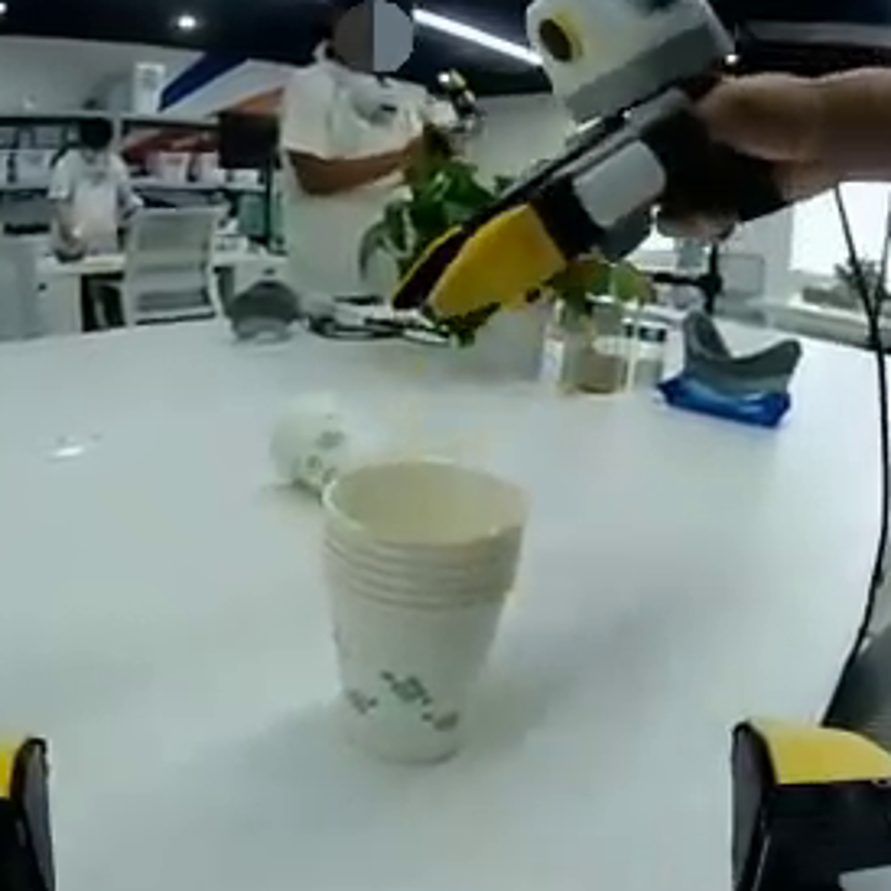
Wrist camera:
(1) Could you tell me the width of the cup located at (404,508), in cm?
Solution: 5.9 cm
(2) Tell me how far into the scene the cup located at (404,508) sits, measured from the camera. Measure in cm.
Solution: 27.6 cm
